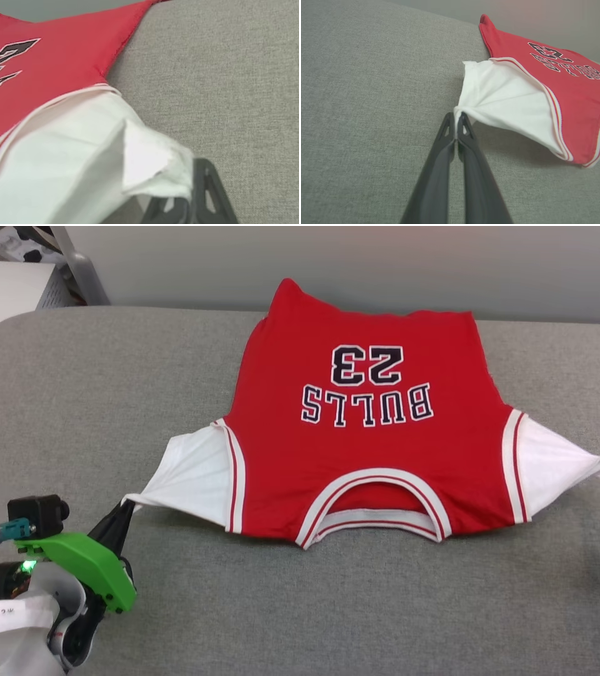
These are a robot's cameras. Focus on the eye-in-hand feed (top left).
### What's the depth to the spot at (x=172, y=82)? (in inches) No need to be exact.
10 in.

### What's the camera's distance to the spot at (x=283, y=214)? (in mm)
Looks like 165 mm.

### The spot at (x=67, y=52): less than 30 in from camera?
yes

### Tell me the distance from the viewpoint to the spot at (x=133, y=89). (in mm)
Looks like 263 mm.

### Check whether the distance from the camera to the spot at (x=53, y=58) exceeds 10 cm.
yes

